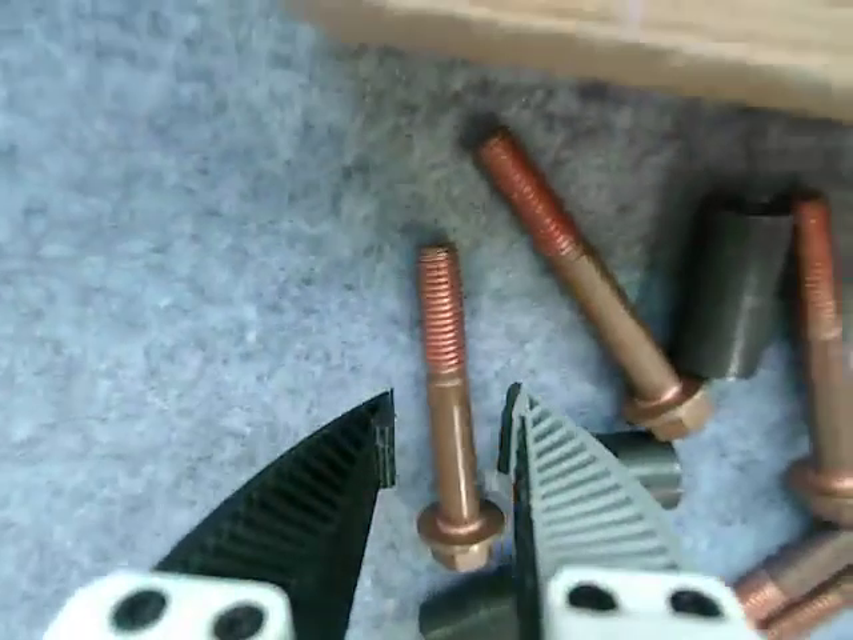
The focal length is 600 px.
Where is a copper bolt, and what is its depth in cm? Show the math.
Position in the image: (440, 307)
Endpoints: (461, 283), (461, 571)
Apparent span = 571 - 283 = 288 px
True span ≈ 6.2 cm
Depth = focal length × true span / apparent span = 600 × 6.2 / 288 = 12.9 cm
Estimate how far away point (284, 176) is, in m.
0.115
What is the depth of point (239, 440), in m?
0.136
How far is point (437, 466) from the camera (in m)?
0.130
